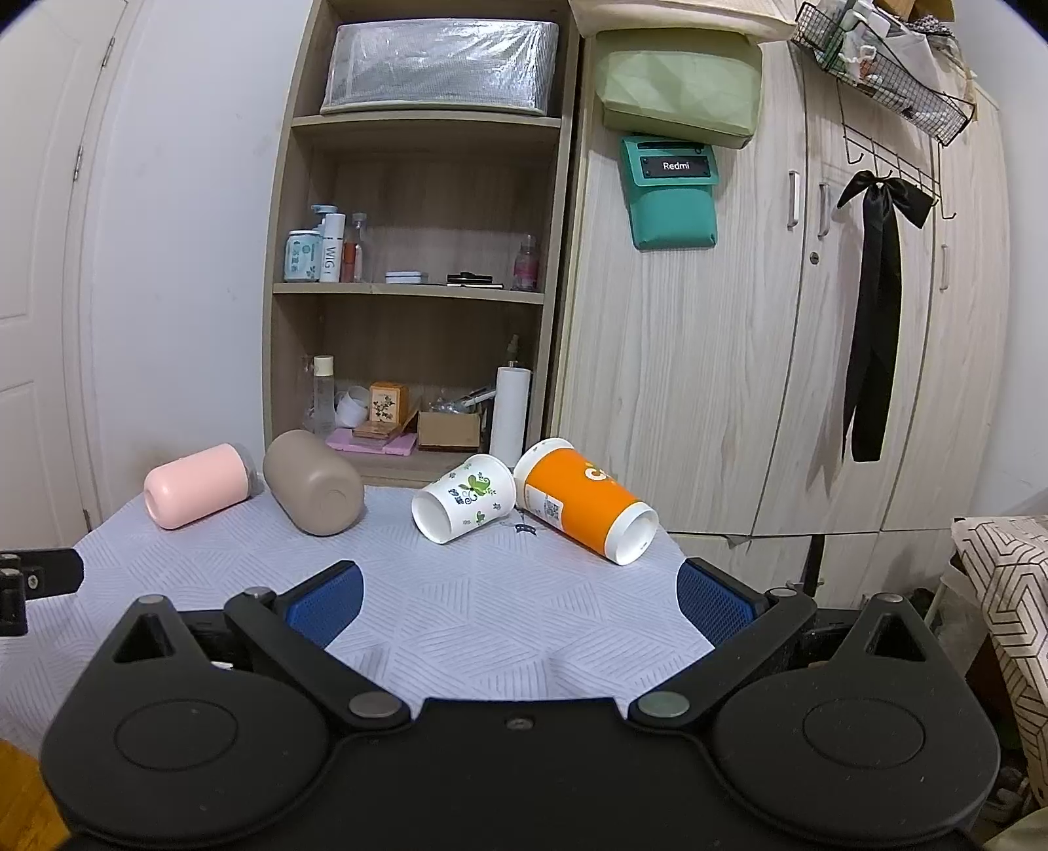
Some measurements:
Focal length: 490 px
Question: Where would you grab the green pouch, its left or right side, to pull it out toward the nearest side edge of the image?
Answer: Right.

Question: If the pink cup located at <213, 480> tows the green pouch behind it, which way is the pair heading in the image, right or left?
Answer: Left.

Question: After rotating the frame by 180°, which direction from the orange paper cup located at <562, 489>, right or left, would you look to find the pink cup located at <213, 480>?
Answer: Right.

